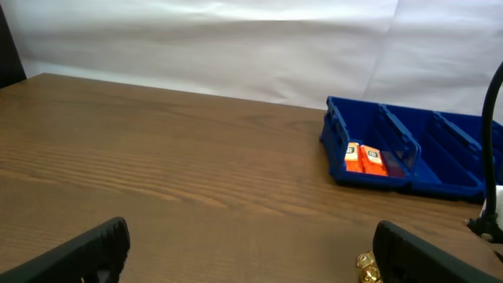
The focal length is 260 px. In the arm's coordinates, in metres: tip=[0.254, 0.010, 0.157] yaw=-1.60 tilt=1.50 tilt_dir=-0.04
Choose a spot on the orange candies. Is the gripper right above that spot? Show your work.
Orange candies: at (365, 159)
Going straight down, the gripper lands: below the picture
Gap right in the picture: about 0.184 m
Gap up in the picture: about 0.269 m
Picture right, in the arm's axes = (cos(yaw), sin(yaw)) = (cos(-1.60), sin(-1.60)) = (-0.029, -1.000)
Picture up, in the arm's axes = (-sin(yaw), cos(yaw)) = (1.000, -0.029)
Move = gap right * picture right + gap up * picture up = 0.184 * (-0.029, -1.000) + 0.269 * (1.000, -0.029) = (0.264, -0.192) m
New position = tip + move = (0.254, 0.010) + (0.264, -0.192) = (0.518, -0.182) m
Length of the move = sqrt(0.264^2 + (-0.192)^2) = 0.326 m
Lined up (within 0.02 m)? 0.326 >= 0.02, so no
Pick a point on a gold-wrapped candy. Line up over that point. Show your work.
Gold-wrapped candy: at (367, 264)
Going straight down, the gripper lands: below the picture
Gap right in the picture: about 0.137 m
Gap up in the picture: about 0.102 m
Picture right, in the arm's axes = (cos(yaw), sin(yaw)) = (cos(-1.60), sin(-1.60)) = (-0.029, -1.000)
Picture up, in the arm's axes = (-sin(yaw), cos(yaw)) = (1.000, -0.029)
Move = gap right * picture right + gap up * picture up = 0.137 * (-0.029, -1.000) + 0.102 * (1.000, -0.029) = (0.098, -0.140) m
New position = tip + move = (0.254, 0.010) + (0.098, -0.140) = (0.352, -0.130) m
Length of the move = sqrt(0.098^2 + (-0.140)^2) = 0.171 m
Lined up already (within 0.02 m)? 0.171 >= 0.02, so no
